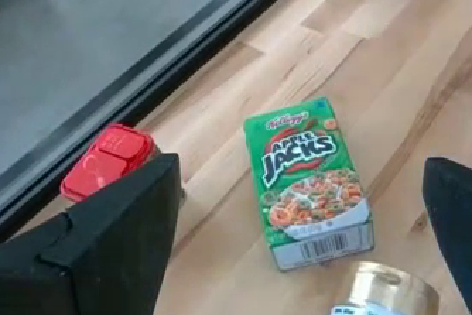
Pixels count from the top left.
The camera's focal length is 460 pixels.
(1) To reach the small tin located at (387, 310), which vertical direction in the picture must the green cereal carton located at (315, 209) travel?
Solution: down
(2) If the small tin located at (387, 310) stays put, which way does the green cereal carton located at (315, 209) go to reach it, right or left?
Solution: right
(3) Would the gripper's fingertips be short of the small tin located at (387, 310) after a 51 millimeters push forward? Yes or no?
Solution: yes
